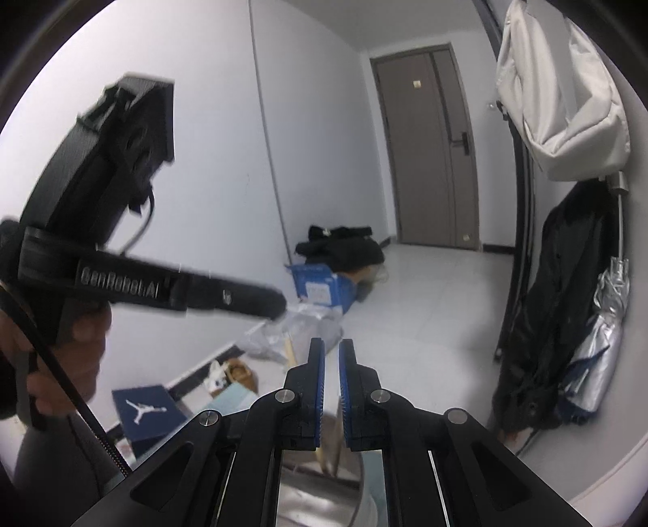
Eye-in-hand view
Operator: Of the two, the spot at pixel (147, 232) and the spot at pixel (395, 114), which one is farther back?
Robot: the spot at pixel (395, 114)
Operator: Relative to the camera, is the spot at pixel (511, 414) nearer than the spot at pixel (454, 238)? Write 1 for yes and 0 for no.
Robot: 1
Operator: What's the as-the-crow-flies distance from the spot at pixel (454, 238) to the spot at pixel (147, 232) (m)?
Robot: 2.37 m
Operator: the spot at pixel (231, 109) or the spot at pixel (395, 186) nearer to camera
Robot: the spot at pixel (231, 109)
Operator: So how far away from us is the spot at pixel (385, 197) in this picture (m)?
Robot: 2.37 m
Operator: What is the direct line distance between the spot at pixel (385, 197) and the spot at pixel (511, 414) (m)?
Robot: 2.34 m
